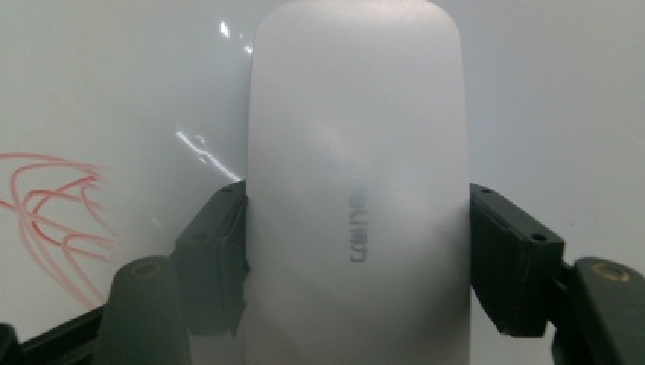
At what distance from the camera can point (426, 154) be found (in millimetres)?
85

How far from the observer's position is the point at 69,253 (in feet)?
0.396

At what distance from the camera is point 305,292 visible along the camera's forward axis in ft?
0.270

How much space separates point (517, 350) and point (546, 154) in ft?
0.265

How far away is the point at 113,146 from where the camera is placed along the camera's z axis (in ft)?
0.406

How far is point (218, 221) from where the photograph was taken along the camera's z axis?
2.90 inches

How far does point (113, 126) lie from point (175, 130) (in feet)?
0.079

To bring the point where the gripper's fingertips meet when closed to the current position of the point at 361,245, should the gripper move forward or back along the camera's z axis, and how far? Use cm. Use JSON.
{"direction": "back", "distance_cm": 3.0}

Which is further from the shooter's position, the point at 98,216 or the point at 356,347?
the point at 98,216

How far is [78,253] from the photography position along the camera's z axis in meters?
0.121

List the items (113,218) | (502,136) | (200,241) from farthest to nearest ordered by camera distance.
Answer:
(502,136), (113,218), (200,241)

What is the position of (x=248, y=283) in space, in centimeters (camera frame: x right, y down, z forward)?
(-1.9, 2.6, 8.4)

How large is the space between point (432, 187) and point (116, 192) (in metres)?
0.111

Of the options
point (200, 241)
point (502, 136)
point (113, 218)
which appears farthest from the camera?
point (502, 136)

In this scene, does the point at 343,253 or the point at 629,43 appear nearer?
the point at 343,253

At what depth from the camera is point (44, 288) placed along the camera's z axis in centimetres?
12.0

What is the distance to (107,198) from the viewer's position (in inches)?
4.80

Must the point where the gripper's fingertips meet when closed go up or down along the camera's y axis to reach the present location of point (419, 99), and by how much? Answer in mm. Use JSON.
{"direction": "up", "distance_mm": 28}

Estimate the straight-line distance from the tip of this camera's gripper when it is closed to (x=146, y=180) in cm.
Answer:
7.5

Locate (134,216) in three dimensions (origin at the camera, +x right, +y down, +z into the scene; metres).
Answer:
(-0.069, 0.013, 0.121)

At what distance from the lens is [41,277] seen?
120mm

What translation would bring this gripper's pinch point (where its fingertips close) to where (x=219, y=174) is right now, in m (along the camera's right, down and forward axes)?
(-0.046, -0.009, 0.009)

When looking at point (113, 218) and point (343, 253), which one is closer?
point (343, 253)

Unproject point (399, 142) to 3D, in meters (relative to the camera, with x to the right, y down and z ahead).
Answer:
(0.020, -0.010, 0.085)

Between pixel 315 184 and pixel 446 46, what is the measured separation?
0.051 metres

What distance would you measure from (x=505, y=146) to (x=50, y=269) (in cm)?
18.6

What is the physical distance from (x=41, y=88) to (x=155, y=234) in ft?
0.240
